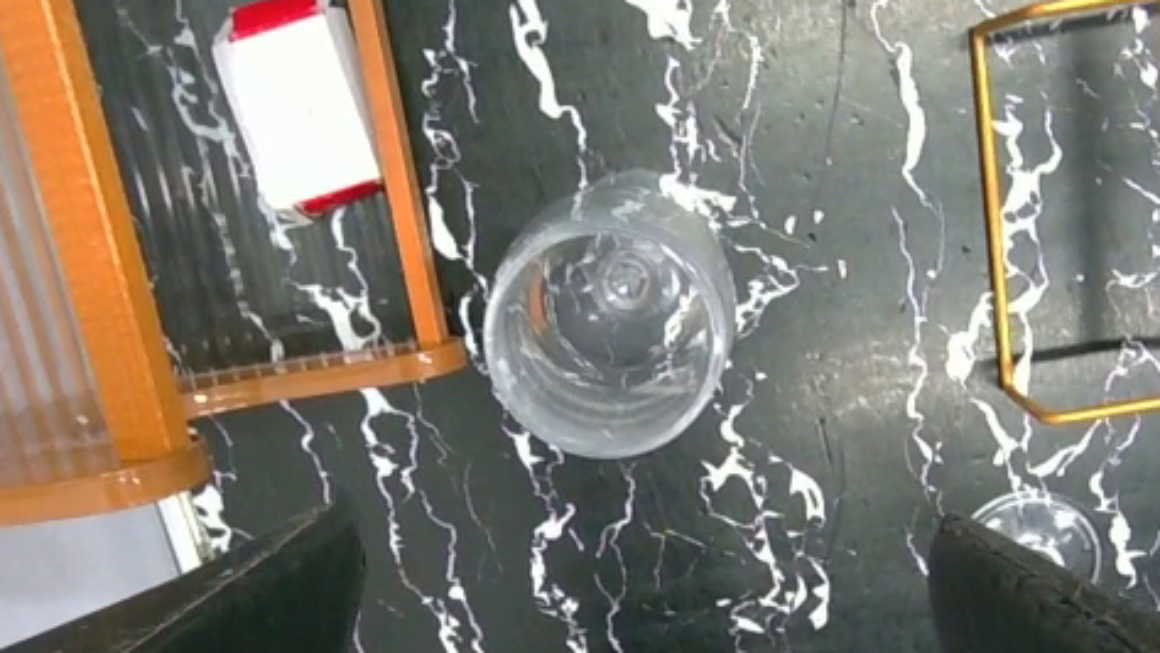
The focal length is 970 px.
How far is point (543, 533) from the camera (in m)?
0.44
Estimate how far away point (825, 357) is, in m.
0.41
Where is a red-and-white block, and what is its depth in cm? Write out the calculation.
Pixel: (285, 50)
Opposite edges: (267, 0), (336, 205)
Size in the image = √((336 - 267)² + (205 - 0)²) = 216 px
Actual size ≈ 8.0 cm
Distance from the camera = focal length · actual size / size in the image = 970 · 8.0 / 216 = 35.9 cm
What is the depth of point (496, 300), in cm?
23.0
